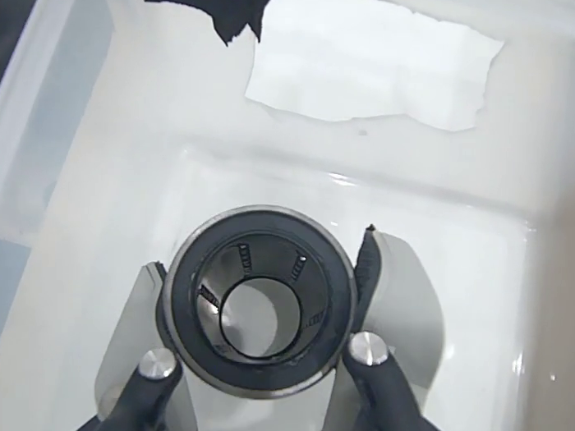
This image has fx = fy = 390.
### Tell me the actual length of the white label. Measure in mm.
71

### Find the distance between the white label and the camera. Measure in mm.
117

